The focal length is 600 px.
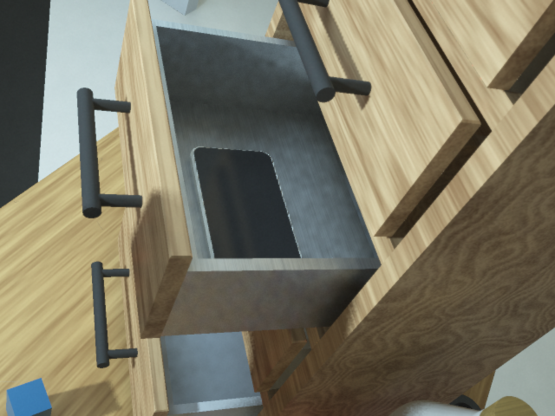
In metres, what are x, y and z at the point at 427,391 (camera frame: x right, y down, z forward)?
(0.128, 0.157, 0.511)

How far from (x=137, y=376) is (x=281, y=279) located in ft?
0.821

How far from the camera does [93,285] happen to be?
0.564 m

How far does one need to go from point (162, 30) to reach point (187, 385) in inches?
13.14

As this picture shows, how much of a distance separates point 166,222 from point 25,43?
749 millimetres

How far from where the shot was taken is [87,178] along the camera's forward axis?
1.191ft

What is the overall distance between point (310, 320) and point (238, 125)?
7.63 inches

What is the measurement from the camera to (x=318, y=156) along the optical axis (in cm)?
52.5

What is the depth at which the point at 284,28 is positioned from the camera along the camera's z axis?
495 mm

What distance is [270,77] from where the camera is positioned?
51.1 centimetres

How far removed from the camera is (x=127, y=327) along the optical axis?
58.5cm

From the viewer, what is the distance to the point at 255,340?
1.591 feet

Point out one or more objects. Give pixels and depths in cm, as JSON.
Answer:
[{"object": "phone", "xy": [242, 204], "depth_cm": 44.7}]

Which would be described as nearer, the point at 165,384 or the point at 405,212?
the point at 405,212

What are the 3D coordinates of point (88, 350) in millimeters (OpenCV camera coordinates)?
(-187, 141, 589)

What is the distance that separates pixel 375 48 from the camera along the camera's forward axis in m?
0.332

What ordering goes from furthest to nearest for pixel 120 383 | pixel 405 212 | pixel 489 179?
pixel 120 383 → pixel 405 212 → pixel 489 179
